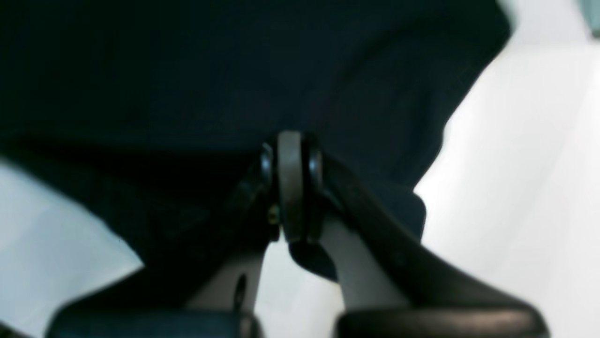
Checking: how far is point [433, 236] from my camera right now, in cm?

21.2 centimeters from the camera.

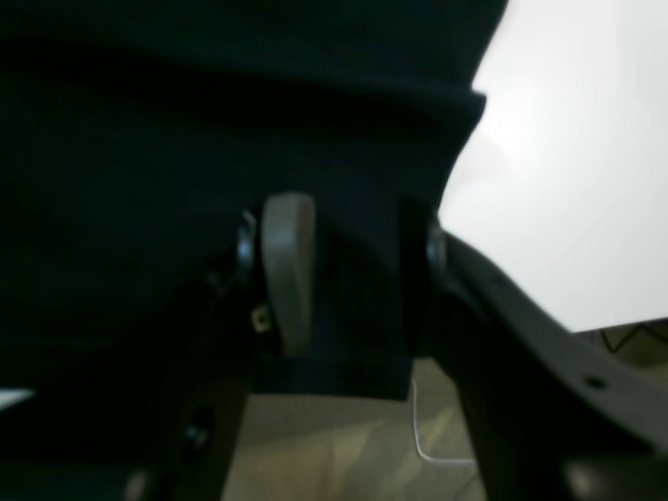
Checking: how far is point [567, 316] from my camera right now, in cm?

16.4 centimeters from the camera.

